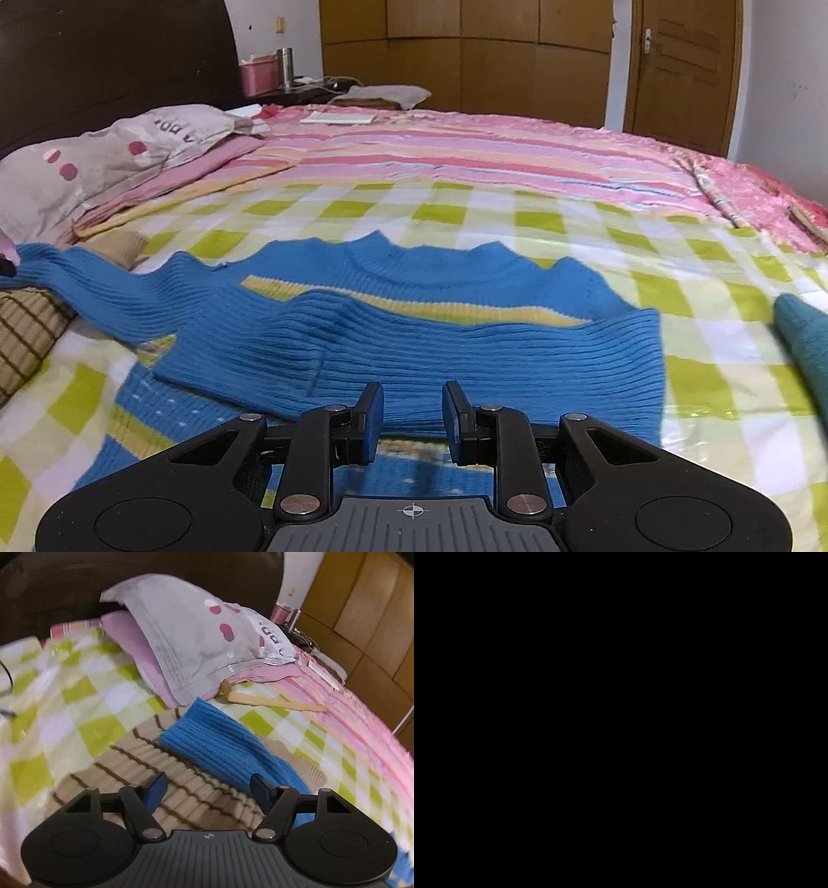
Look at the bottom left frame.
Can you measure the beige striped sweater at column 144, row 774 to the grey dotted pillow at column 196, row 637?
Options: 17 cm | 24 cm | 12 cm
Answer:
24 cm
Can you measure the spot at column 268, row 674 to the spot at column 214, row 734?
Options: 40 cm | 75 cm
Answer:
40 cm
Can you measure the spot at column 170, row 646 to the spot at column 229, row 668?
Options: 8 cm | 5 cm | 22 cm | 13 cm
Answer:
13 cm
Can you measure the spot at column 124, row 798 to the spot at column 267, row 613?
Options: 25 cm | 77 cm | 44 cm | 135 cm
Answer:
135 cm
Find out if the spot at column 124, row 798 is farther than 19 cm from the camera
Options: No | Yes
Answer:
No
